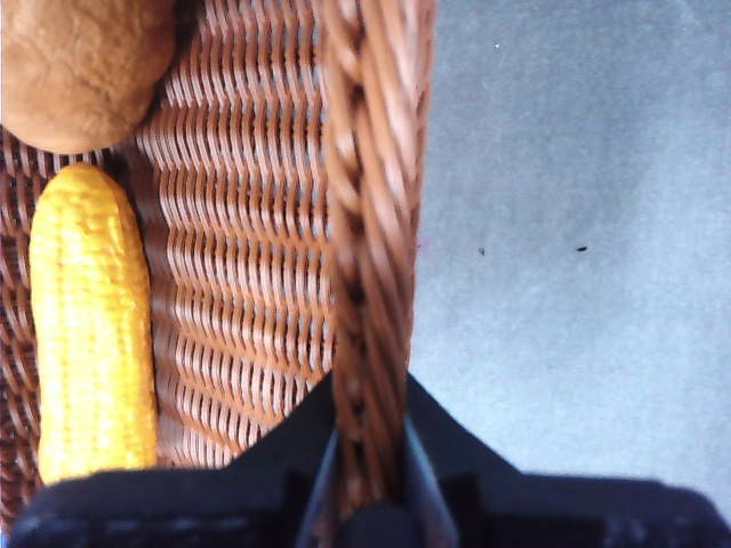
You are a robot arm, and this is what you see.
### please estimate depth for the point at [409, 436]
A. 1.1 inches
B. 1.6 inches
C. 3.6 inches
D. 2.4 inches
C

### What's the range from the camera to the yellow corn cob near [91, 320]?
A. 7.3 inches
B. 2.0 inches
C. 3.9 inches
A

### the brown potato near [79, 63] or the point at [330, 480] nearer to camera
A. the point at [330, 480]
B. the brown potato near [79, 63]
A

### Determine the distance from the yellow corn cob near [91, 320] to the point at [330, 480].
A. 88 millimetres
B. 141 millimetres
B

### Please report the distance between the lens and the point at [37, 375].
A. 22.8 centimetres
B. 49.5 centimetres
A

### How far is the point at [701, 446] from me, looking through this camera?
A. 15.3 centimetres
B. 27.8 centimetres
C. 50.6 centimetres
B

